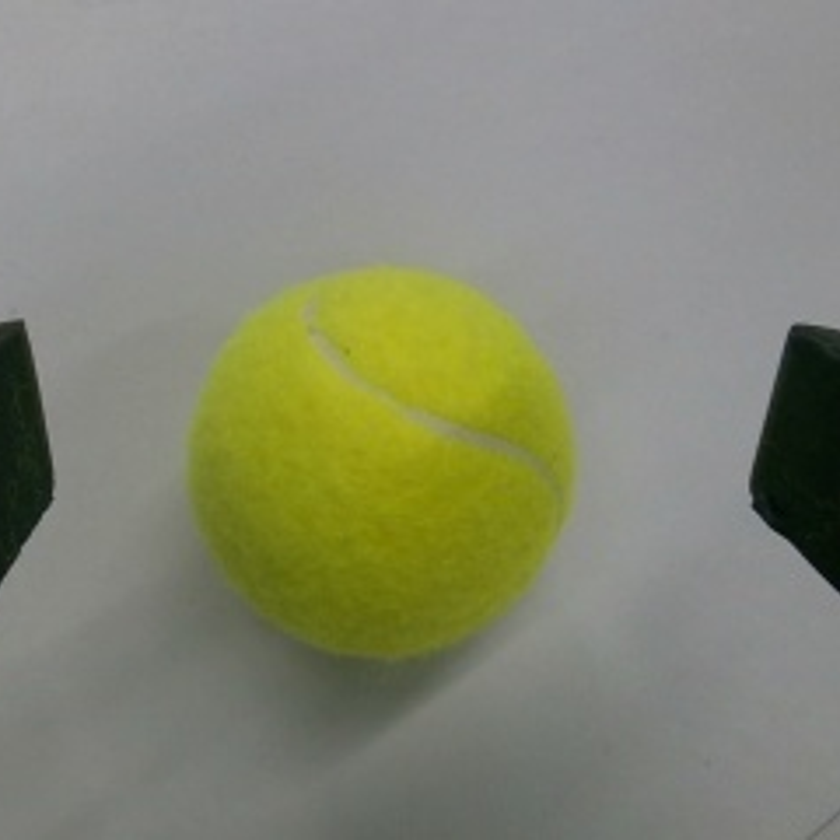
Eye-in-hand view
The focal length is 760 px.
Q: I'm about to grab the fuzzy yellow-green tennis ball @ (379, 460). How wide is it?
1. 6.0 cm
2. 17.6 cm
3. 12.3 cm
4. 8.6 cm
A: 1.
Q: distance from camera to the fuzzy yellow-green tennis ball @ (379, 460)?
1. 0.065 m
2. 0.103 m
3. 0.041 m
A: 2.
